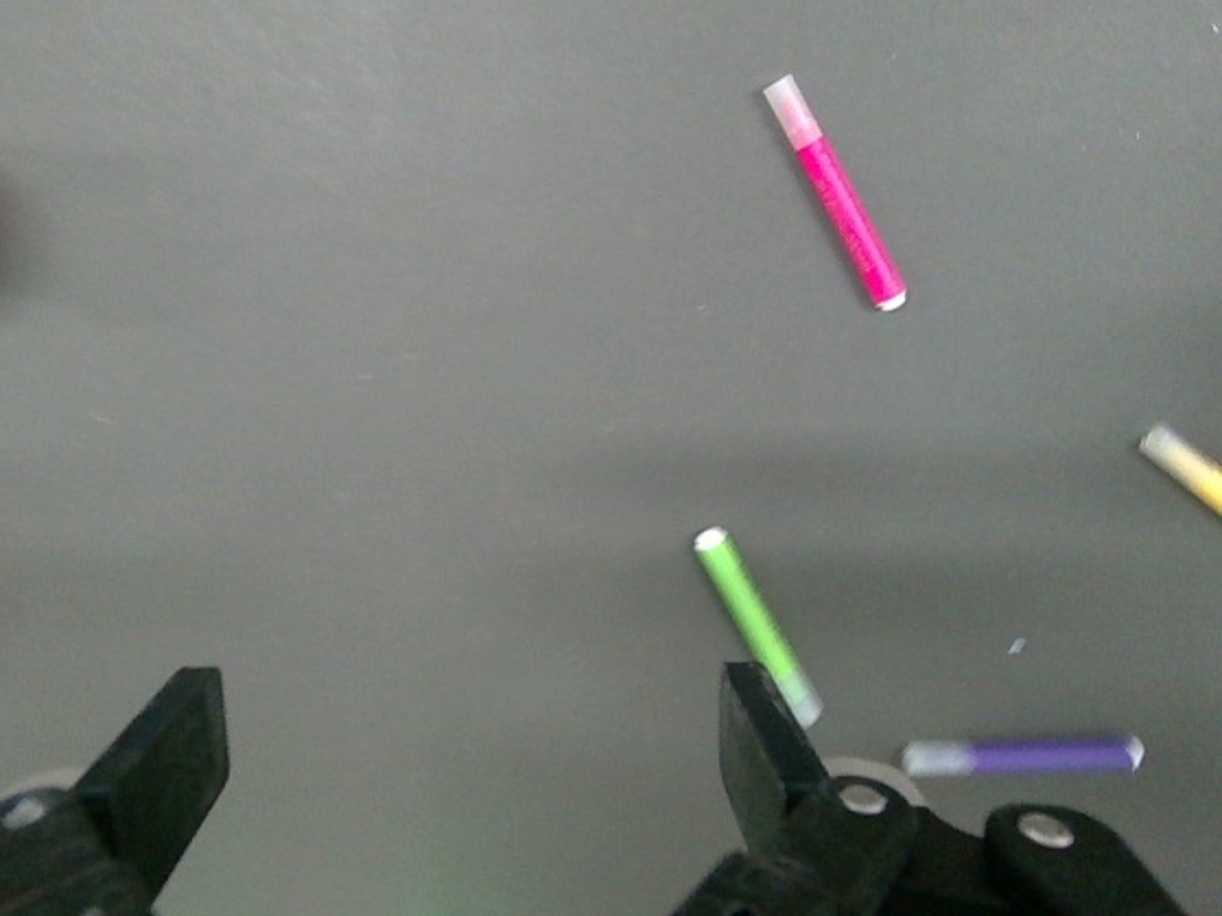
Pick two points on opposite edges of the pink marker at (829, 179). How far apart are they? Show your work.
Physical size ≈ 13.3 cm
Edge pixels: (778, 81), (896, 307)
Size in pixels = sqrt((896 - 778)^2 + (307 - 81)^2) = 255 px
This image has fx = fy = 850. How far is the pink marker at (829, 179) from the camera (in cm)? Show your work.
Distance = focal length * physical size / size in pixels = 850 * 13.3 / 255 = 44.3 cm
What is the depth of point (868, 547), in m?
0.485
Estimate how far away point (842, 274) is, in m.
0.453
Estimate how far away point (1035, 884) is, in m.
0.088
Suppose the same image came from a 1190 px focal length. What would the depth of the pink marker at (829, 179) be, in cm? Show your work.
Distance = focal length * physical size / size in pixels = 1190 * 13.3 / 255 = 62.1 cm
